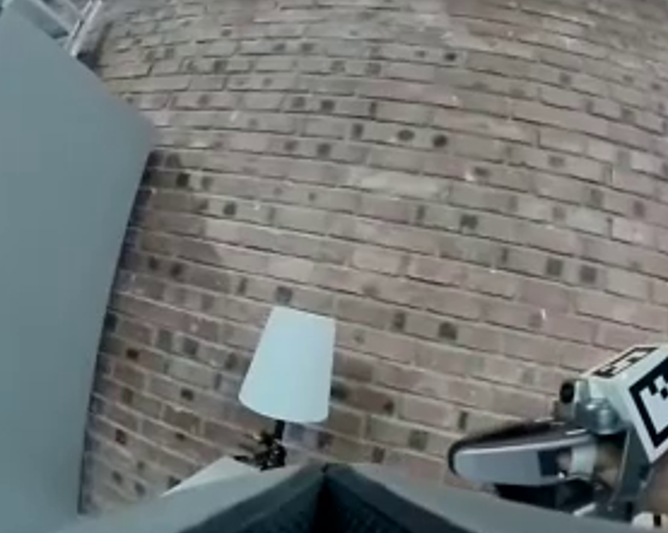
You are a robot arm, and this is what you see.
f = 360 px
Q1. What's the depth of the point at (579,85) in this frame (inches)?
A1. 30.3 inches

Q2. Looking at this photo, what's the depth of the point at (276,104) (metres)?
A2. 0.903 metres

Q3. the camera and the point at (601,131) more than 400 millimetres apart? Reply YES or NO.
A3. YES

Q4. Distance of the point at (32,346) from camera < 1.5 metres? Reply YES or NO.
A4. YES

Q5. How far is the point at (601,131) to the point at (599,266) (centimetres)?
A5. 33.2 centimetres

